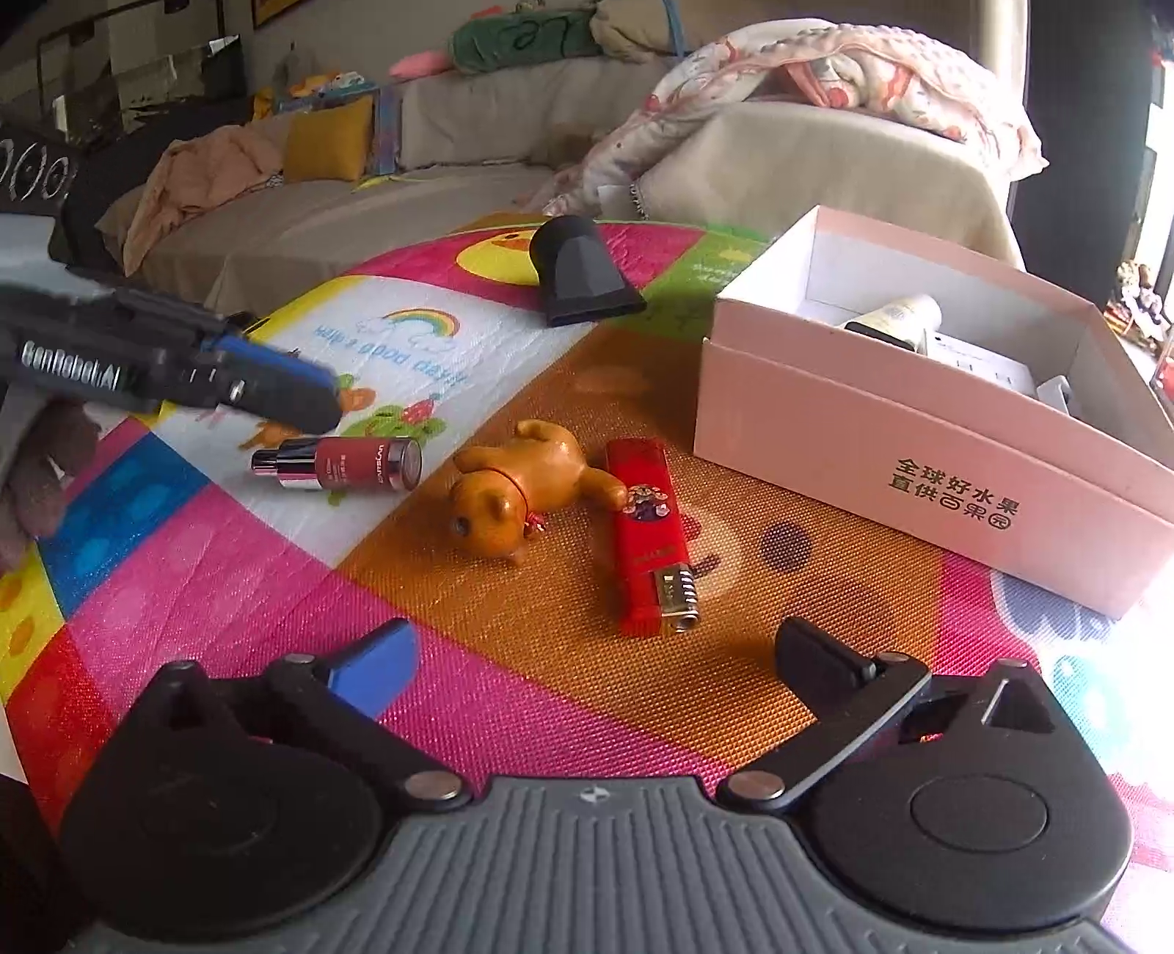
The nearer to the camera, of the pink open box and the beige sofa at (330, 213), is the pink open box.
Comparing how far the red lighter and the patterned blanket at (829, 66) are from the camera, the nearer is the red lighter.
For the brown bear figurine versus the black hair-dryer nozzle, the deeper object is the black hair-dryer nozzle.
